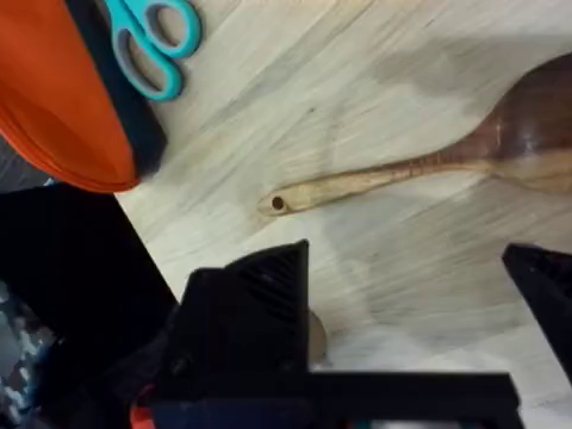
How far is the spot at pixel 527,383 to the spoon seen at 492,142? Answer: about 15.4 cm
At what distance from the camera does the spot at pixel 165,311 appear? Answer: about 163.4 cm
I want to know how far the spoon seen at 492,142 is from the camera. Answer: about 23.4 cm
Can you tell how far the spot at pixel 527,383 is from the camera? Answer: about 26.4 cm
The spot at pixel 4,393 — depth? Answer: about 125.9 cm
For this image, is the spot at pixel 193,238 less than 20 cm away from the camera? Answer yes or no. Answer: no
Range to the spot at pixel 235,249? Answer: about 35.6 cm
